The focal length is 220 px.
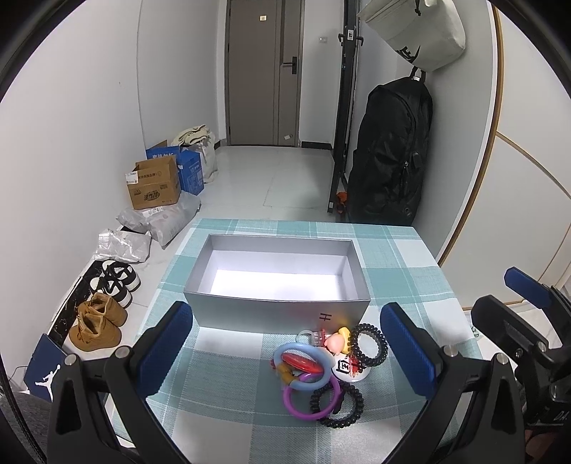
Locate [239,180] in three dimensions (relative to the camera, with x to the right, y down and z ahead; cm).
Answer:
(-34.3, -47.6, 158.5)

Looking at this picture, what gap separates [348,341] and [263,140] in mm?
2532

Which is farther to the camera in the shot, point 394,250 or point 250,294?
point 394,250

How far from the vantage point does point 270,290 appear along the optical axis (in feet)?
0.914

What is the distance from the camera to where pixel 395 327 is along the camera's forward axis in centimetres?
8.8

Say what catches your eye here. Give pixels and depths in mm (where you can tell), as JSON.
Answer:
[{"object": "blue ring", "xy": [286, 352]}, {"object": "open silver box", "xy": [282, 311], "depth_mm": 200}, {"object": "grey door", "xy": [262, 71], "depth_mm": 1830}, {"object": "black backpack", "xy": [389, 157], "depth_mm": 441}, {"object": "teal checked tablecloth", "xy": [228, 378], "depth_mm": 183}, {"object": "purple ring", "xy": [291, 402]}]

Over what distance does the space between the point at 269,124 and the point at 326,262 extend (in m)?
2.391

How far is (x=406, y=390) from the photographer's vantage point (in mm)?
166

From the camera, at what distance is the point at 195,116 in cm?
162.3

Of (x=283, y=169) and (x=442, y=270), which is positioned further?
(x=283, y=169)

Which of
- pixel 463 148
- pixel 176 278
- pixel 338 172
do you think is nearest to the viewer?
pixel 176 278

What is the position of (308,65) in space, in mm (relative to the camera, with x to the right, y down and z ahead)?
(245, -1868, 1749)

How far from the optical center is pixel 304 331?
22.3 cm

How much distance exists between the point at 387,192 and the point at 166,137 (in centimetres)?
147.7

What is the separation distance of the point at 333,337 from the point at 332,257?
0.111 meters

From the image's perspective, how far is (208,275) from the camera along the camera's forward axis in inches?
10.37

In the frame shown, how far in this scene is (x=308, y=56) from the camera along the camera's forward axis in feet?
5.499

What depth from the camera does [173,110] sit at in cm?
125.6
